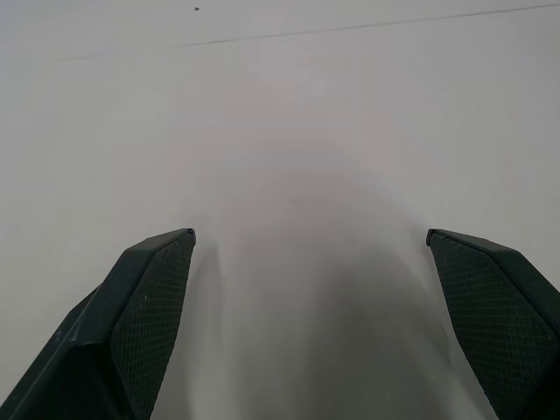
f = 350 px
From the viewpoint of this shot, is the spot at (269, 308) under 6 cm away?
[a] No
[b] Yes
[a]
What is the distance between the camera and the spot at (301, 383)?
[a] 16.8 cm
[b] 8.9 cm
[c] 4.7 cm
[b]
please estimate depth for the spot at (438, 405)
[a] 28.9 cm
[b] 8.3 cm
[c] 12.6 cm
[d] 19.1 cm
[b]
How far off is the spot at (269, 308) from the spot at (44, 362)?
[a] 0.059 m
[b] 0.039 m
[a]
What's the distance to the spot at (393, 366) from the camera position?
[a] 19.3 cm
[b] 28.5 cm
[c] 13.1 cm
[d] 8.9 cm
[d]
